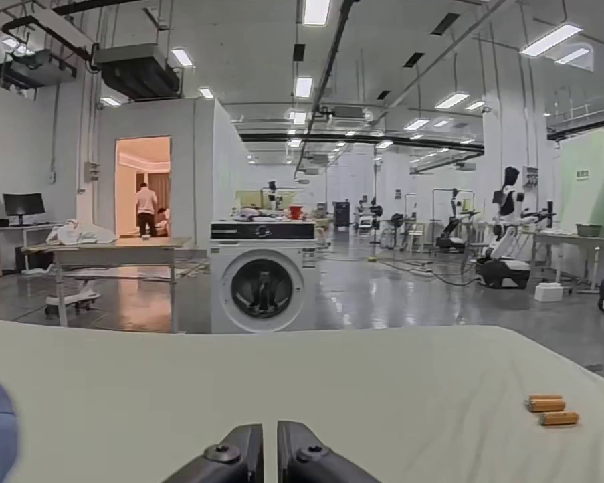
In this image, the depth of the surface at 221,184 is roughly 734.0 centimetres.
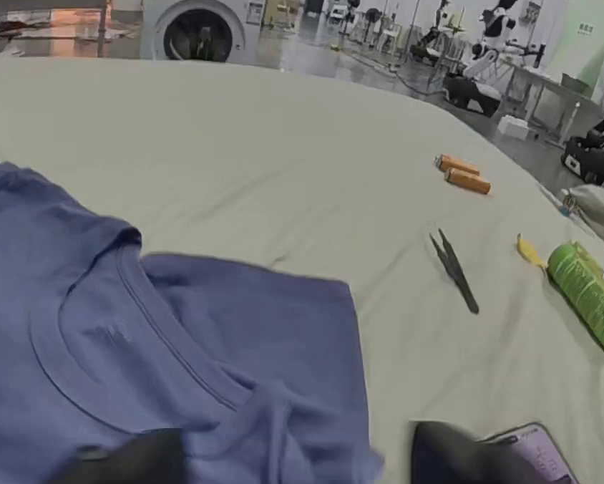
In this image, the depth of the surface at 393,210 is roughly 45.9 centimetres.
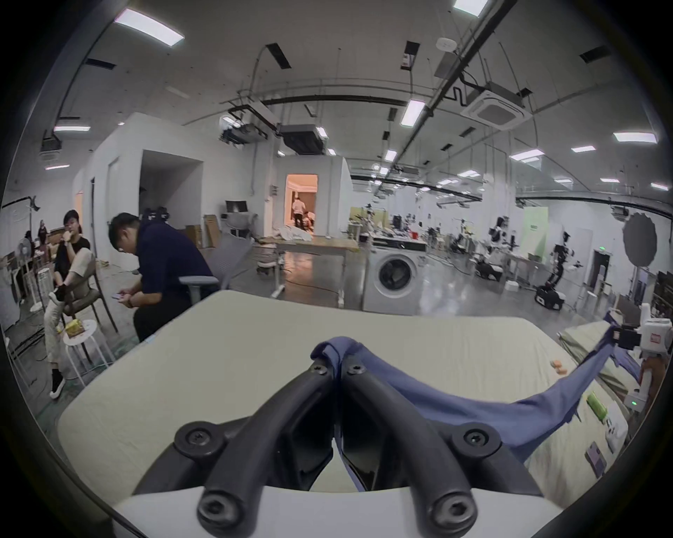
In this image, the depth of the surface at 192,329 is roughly 64.7 centimetres.
